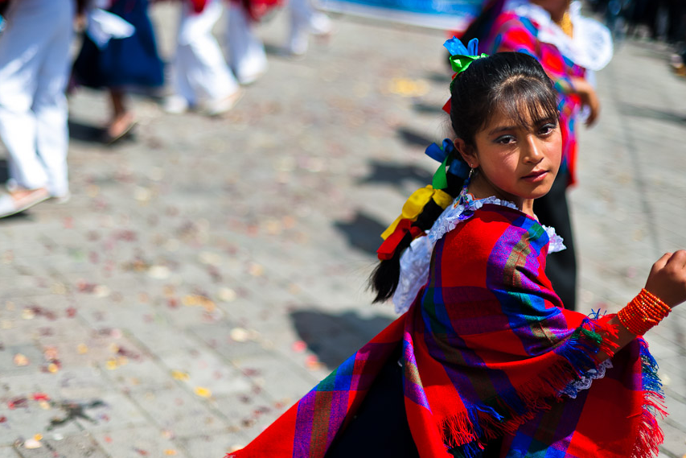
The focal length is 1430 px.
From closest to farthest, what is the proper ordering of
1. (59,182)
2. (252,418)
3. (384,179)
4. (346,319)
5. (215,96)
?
(252,418) < (346,319) < (59,182) < (384,179) < (215,96)

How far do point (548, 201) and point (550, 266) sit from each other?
26cm

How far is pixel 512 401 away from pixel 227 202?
23.2 ft

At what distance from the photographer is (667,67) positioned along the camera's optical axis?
24042mm

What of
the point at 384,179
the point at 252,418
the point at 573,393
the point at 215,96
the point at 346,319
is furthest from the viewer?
the point at 215,96

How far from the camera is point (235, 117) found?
47.0ft

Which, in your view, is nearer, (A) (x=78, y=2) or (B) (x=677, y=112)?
(A) (x=78, y=2)

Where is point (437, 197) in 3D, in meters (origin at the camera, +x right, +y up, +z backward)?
(0.26, 0.09, -3.98)

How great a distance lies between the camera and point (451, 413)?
3519mm

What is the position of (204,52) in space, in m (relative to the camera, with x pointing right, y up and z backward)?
(-1.32, 1.68, -13.65)

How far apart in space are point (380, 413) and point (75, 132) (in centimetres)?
896

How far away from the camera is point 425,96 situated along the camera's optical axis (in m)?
17.8

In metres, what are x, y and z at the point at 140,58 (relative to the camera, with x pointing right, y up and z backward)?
(-1.62, 1.36, -11.43)

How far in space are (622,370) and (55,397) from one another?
296 centimetres

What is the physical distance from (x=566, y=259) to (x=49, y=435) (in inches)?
86.7

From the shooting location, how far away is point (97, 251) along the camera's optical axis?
8403 millimetres

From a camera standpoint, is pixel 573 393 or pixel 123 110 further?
pixel 123 110

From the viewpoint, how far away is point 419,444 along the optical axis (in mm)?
3516

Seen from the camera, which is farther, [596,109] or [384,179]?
[384,179]

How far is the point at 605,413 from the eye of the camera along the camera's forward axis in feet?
11.1

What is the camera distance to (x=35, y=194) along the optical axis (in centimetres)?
883

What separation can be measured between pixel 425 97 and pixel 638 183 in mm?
5416

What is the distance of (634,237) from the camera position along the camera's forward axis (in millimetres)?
10408
